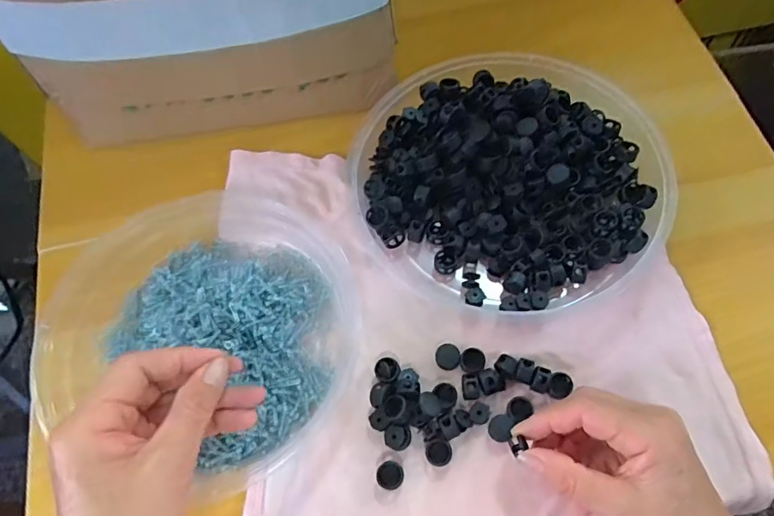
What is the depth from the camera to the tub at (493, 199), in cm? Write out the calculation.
Edge pixels: (349, 182), (677, 182)
True span parallel to the image plane ≈ 25.1 cm
Span in the image = 677 − 349 = 328 px
Focal length ≈ 510 px
Distance = focal length × true span / span in the image = 510 × 25.1 / 328 = 39.0 cm
